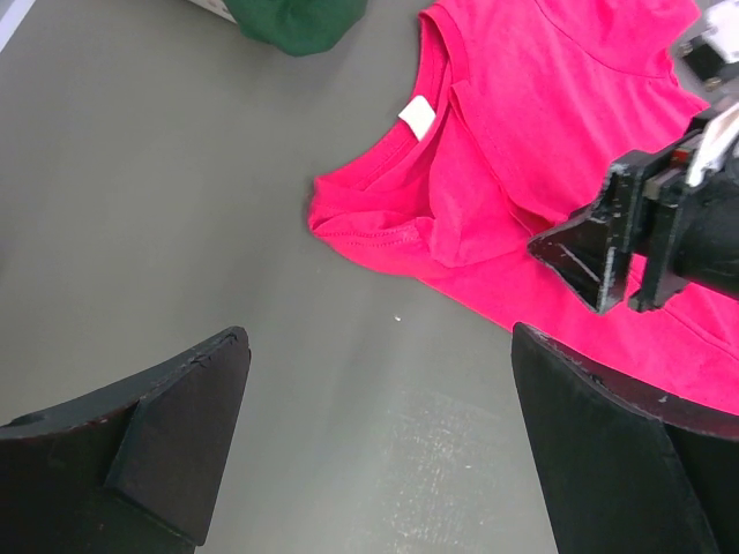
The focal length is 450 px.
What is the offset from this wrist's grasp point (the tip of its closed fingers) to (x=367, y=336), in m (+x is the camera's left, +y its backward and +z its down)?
(0.006, -0.177, 0.023)

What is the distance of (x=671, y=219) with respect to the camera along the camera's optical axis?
22.1cm

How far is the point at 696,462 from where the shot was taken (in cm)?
6.1

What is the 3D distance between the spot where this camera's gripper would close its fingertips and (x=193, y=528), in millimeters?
74

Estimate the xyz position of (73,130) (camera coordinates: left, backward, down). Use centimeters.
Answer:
(20.3, -30.0, -9.9)

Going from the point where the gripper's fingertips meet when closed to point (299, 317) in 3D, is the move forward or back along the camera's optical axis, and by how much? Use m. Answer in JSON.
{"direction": "forward", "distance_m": 0.167}

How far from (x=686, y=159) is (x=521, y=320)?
166mm

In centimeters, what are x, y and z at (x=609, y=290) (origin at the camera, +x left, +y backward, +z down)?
(-14.0, -26.9, 0.7)

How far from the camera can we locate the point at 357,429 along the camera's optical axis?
31.3cm

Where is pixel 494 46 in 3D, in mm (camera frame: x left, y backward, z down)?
(-105, -394, -203)

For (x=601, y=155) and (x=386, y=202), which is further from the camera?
(x=601, y=155)

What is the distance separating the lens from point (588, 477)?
93mm

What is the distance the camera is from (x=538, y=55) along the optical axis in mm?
403

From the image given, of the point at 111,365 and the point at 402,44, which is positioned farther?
the point at 402,44

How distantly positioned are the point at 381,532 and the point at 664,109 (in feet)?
1.481

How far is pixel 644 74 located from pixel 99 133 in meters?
0.472

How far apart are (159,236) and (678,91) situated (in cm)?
48.4

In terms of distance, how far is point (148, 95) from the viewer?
31.6 centimetres

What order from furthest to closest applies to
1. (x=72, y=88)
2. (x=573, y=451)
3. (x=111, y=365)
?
(x=72, y=88)
(x=111, y=365)
(x=573, y=451)

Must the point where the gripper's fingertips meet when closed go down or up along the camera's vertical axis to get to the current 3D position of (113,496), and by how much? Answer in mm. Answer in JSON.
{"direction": "down", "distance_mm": 18}

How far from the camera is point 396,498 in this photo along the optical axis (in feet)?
1.024

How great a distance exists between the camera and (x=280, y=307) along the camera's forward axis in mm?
314

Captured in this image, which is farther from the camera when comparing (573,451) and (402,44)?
(402,44)

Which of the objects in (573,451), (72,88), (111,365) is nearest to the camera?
(573,451)

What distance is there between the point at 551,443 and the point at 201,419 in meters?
0.088

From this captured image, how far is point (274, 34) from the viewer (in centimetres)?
23.2

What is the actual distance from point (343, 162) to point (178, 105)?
124mm
